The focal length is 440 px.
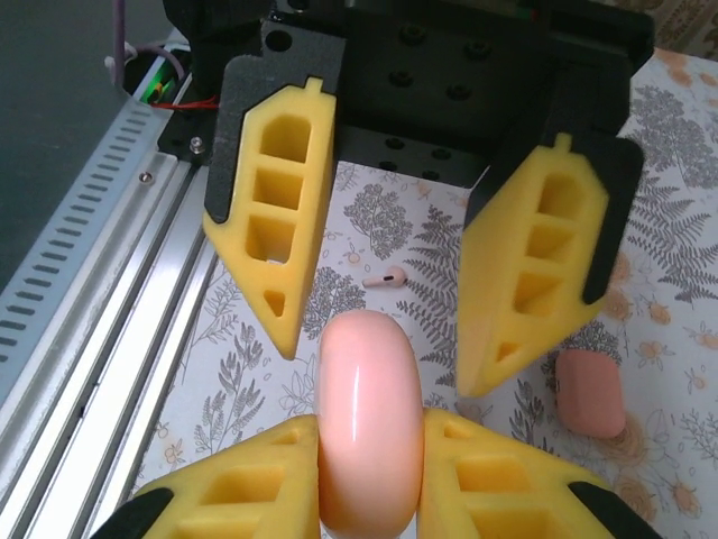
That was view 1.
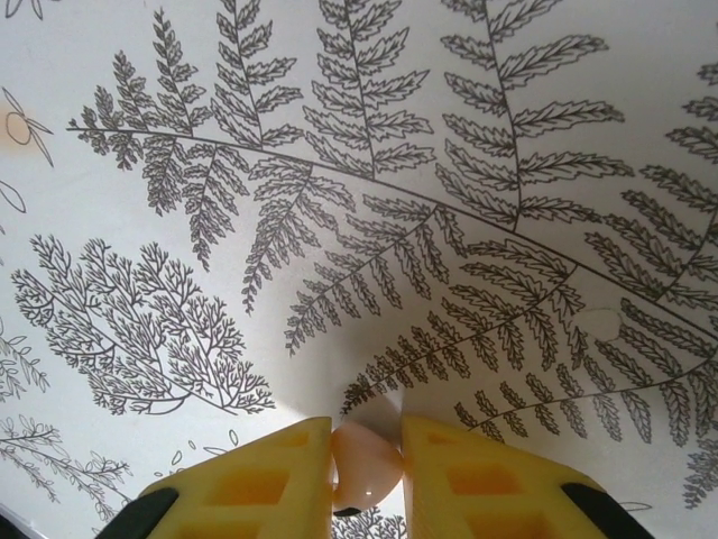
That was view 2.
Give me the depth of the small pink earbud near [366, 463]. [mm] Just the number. 87
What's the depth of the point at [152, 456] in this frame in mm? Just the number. 124
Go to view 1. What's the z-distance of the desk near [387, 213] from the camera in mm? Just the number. 374
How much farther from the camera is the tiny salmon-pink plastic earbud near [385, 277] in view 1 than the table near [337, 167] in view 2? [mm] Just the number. 257
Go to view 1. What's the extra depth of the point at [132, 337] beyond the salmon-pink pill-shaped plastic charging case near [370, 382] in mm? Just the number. 215
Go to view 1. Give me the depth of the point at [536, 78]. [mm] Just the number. 109
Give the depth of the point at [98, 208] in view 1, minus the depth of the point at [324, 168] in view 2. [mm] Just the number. 263
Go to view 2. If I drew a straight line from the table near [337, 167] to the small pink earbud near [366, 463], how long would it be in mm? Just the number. 57
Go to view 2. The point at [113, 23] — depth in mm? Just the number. 79
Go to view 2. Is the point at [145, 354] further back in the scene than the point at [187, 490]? yes
